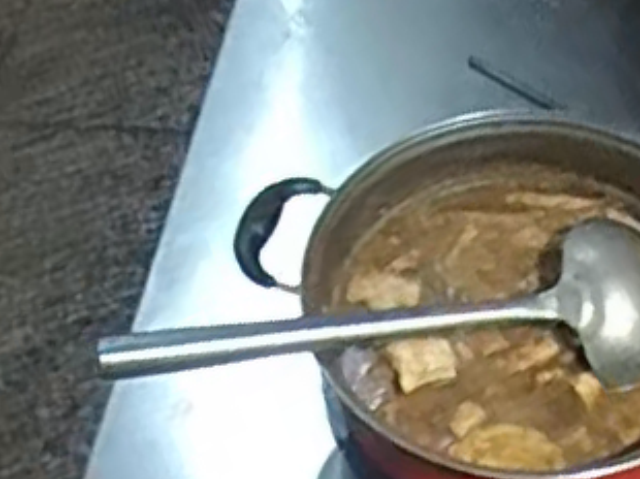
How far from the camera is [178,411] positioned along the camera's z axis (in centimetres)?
82.5

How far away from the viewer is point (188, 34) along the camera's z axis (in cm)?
220.5

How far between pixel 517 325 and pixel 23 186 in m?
1.46

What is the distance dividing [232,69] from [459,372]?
467 mm

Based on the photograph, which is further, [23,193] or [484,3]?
[23,193]

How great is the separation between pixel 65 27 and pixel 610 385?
1.75 m

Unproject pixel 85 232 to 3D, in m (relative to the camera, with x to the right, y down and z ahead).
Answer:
(-0.379, -0.012, 1.948)

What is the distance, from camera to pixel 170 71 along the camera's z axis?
2.15 m

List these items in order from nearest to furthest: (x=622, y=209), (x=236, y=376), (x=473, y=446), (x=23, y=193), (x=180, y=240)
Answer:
(x=473, y=446) → (x=622, y=209) → (x=236, y=376) → (x=180, y=240) → (x=23, y=193)

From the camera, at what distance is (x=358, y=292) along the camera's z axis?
73.4cm

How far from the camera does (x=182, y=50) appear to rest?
2.16 meters

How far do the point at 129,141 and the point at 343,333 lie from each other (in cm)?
148.2

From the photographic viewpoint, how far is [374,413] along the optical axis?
2.190 feet

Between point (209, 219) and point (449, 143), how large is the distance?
0.25 meters

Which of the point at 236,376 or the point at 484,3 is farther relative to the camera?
the point at 484,3

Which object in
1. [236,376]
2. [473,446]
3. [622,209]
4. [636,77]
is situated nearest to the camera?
[473,446]

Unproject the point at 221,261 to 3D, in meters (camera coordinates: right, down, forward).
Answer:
(-0.077, 0.017, 0.933)

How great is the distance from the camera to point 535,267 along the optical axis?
72.8cm

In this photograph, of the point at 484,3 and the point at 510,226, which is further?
the point at 484,3

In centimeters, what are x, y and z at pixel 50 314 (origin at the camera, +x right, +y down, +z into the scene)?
(-41.2, 11.6, 184.7)

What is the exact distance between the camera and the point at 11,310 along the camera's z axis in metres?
1.87

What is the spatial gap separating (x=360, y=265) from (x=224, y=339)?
0.15 metres

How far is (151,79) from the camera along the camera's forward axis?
7.026 feet
